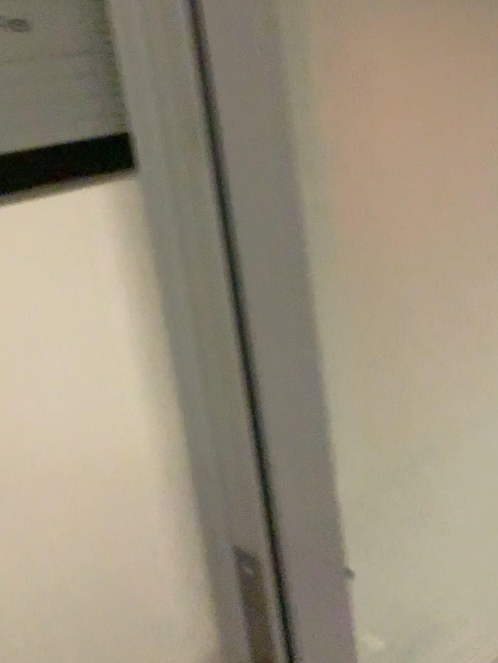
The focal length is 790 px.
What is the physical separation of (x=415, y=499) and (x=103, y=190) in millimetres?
563

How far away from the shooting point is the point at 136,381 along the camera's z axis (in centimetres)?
69

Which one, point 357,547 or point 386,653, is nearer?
point 357,547

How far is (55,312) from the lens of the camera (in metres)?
0.64

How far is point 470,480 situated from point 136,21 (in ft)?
2.41

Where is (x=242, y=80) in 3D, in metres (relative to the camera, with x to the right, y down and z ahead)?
(0.00, -0.17, 0.53)

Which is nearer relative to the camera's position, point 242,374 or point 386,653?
point 242,374

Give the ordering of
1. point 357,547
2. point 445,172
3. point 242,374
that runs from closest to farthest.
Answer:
point 242,374, point 445,172, point 357,547

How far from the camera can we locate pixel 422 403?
3.15ft

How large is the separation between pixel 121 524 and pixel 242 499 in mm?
140

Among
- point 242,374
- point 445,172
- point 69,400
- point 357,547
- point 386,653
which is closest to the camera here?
point 242,374

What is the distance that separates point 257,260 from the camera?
563 millimetres

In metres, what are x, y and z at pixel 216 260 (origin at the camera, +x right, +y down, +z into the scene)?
(-0.02, -0.05, 0.57)

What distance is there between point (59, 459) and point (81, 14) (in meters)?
0.36

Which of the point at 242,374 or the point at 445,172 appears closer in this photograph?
the point at 242,374

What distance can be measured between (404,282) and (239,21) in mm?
447

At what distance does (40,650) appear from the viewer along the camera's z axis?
70 centimetres

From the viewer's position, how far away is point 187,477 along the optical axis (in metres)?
0.70

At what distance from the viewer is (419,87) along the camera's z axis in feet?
2.75

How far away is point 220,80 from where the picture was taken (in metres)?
0.52

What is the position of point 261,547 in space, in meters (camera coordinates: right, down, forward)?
(0.01, 0.17, 0.64)

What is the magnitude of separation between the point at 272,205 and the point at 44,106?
0.63 feet

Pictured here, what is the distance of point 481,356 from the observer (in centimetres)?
99
